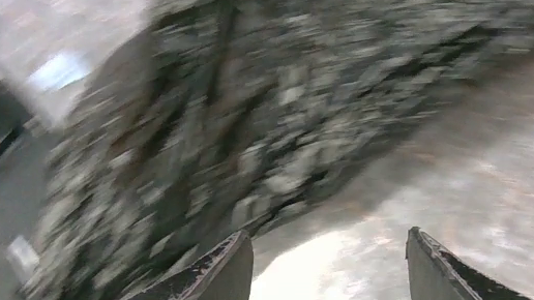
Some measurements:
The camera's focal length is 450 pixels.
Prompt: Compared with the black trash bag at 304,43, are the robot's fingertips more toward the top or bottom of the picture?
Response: bottom

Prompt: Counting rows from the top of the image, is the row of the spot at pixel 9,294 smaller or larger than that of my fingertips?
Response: larger

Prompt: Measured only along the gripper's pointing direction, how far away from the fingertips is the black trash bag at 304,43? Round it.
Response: 12 centimetres

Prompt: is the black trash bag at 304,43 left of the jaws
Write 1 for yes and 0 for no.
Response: 1

